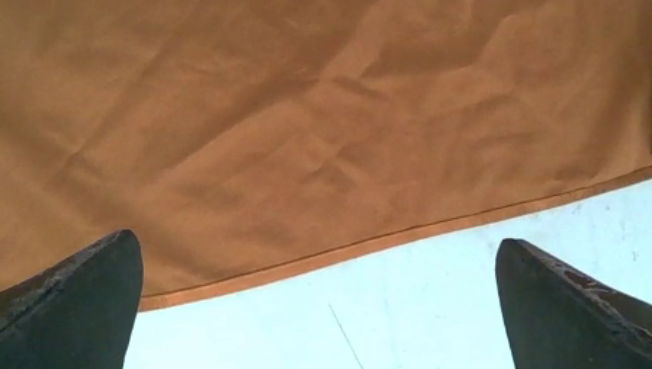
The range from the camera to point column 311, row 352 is 14 inches.
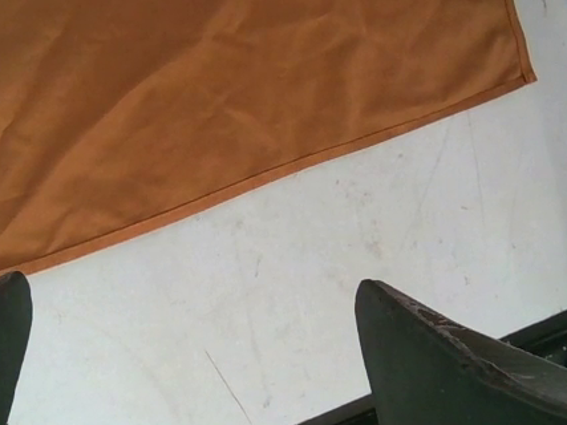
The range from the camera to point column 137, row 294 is 14 inches.
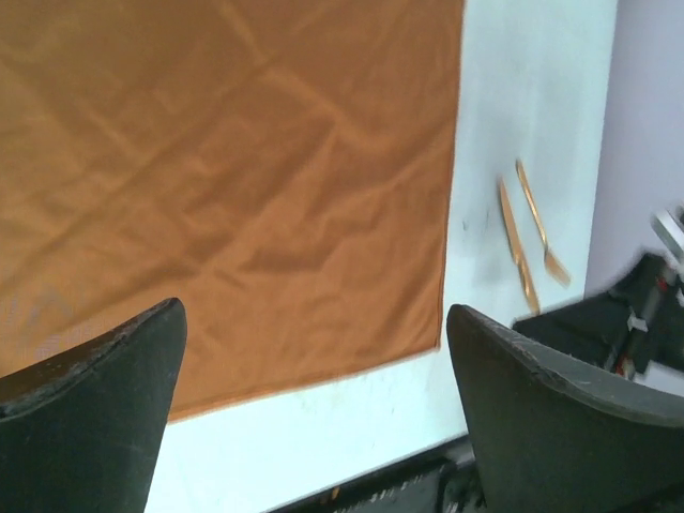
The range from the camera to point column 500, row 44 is 21 inches.
